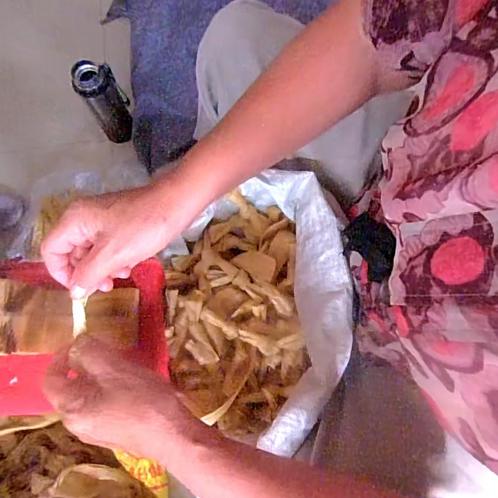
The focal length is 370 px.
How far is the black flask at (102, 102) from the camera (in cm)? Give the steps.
Endpoints: (78, 60), (128, 141)
Physical span ≈ 20.5 cm
Span in the image = sqrt((128 - 78)^2 + (141 - 60)^2) = 95 px
Depth = focal length * physical span / span in the image = 370 * 20.5 / 95 = 79.8 cm
